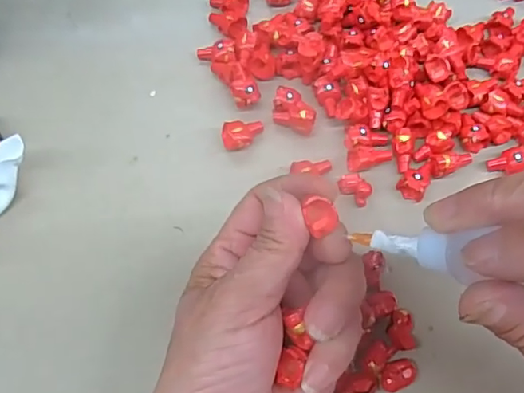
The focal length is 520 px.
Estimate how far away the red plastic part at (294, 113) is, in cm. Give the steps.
Edge pixels: (273, 101), (315, 119)
True size ≈ 2.9 cm
Size in the image = sqrt((315 - 273)^2 + (119 - 101)^2) = 46 px
Depth = focal length * true size / size in the image = 520 * 2.9 / 46 = 32.8 cm
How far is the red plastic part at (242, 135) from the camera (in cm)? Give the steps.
Edge pixels: (221, 130), (263, 130)
True size ≈ 2.6 cm
Size in the image = 263 - 221 = 42 px
Depth = focal length * true size / size in the image = 520 * 2.6 / 42 = 32.2 cm
